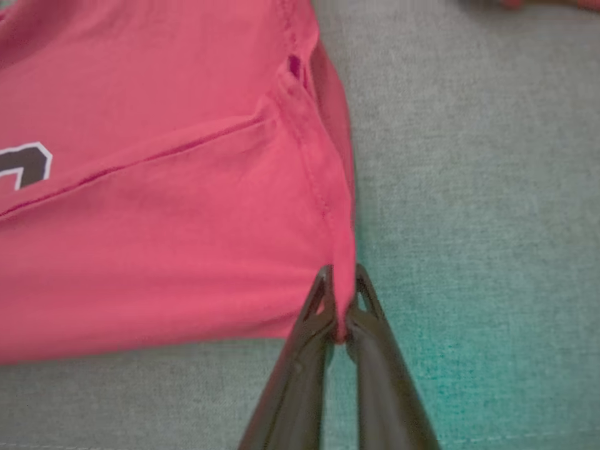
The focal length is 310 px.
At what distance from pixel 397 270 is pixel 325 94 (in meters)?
0.082

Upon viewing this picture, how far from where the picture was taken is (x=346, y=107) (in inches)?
5.41

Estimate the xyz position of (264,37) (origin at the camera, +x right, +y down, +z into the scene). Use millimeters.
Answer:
(-17, -90, 158)

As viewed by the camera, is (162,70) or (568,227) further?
(162,70)

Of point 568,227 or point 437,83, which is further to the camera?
point 437,83

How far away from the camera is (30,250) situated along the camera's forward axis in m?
0.150

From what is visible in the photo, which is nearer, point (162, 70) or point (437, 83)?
point (437, 83)

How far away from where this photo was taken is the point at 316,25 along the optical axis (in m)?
0.149

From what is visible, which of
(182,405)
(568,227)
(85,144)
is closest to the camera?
(568,227)

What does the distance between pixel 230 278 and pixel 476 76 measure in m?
0.136

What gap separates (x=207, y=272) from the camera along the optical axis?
129mm

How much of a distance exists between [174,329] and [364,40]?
0.510ft

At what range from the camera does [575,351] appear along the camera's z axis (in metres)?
0.091

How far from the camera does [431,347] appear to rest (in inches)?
4.09

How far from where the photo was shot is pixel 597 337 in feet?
0.295

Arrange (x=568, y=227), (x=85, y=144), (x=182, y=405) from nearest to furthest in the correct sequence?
(x=568, y=227) < (x=182, y=405) < (x=85, y=144)

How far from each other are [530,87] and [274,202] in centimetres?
12.0

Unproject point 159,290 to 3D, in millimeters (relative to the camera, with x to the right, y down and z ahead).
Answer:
(-57, 27, 131)

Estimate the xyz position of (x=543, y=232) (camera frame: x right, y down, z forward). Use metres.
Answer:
(0.088, 0.002, 0.102)

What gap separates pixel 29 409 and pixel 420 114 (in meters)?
0.211

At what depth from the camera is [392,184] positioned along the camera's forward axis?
121mm

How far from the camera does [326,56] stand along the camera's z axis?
0.147 metres

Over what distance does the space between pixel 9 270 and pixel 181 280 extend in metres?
0.084
